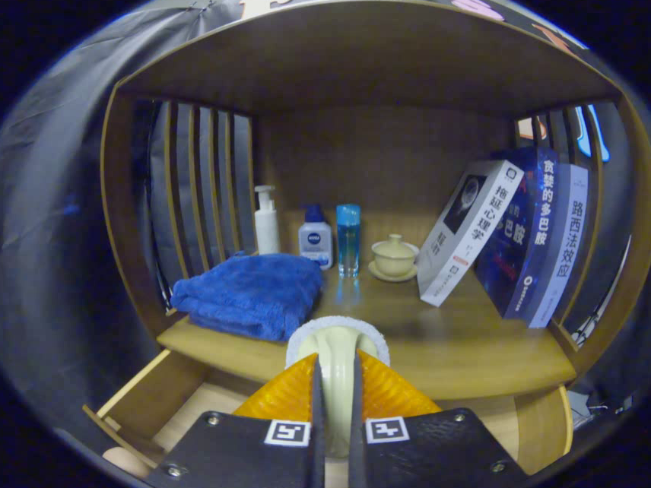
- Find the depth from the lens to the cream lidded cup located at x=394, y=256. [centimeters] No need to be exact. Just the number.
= 37
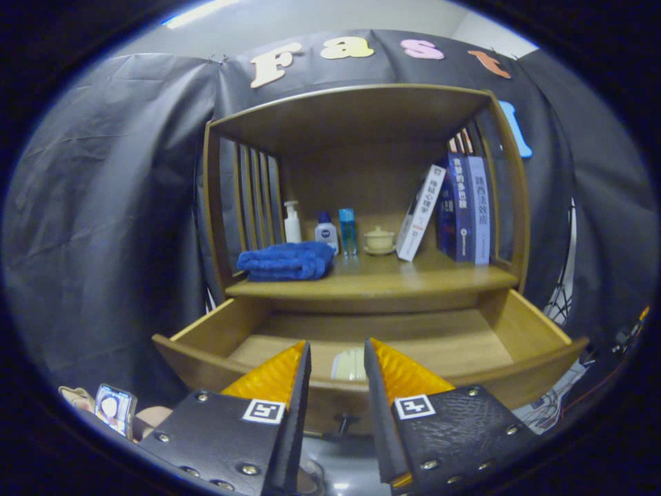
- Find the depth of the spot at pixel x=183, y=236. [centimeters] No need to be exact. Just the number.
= 72
